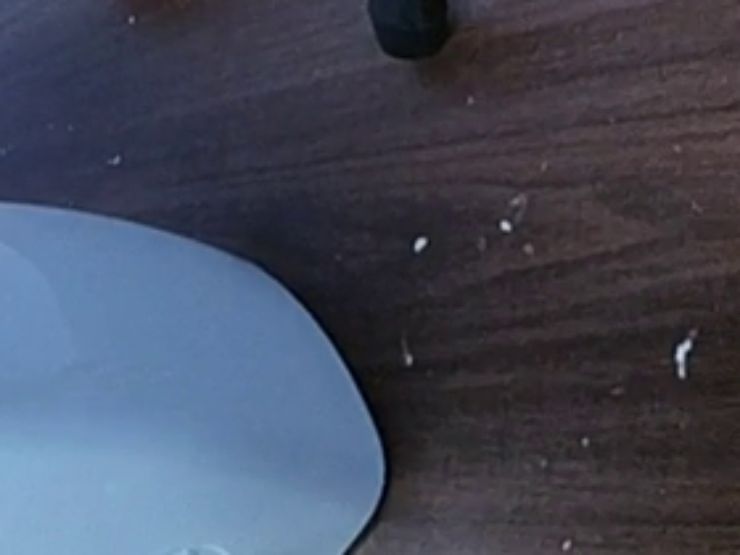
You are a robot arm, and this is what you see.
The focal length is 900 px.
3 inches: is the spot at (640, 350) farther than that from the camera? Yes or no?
Yes.
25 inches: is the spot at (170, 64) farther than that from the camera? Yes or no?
No.
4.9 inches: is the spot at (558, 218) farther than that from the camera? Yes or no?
Yes.
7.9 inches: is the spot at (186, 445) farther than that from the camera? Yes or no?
No.
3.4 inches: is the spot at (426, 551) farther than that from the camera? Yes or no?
Yes.
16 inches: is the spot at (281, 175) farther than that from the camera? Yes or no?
No.
